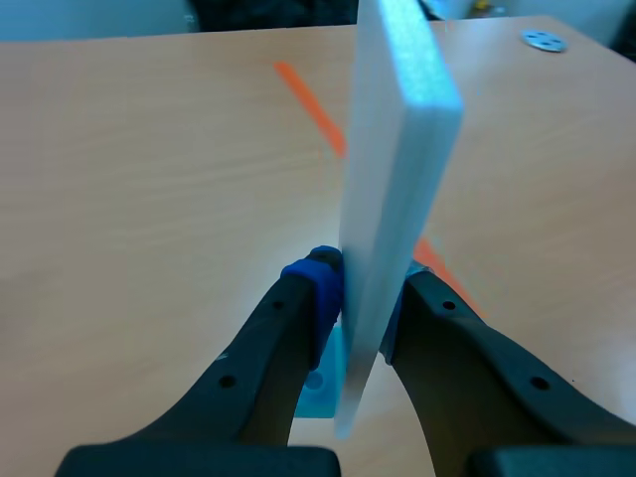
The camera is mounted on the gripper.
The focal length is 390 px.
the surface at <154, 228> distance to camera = 28.3 cm
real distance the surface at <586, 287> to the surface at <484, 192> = 11.2 cm
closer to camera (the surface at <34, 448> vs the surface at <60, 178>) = The surface at <34, 448>
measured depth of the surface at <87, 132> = 33.6 cm
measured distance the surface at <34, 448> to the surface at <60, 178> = 19.8 cm
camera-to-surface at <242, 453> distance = 4.6 cm
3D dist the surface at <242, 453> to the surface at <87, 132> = 37.0 cm
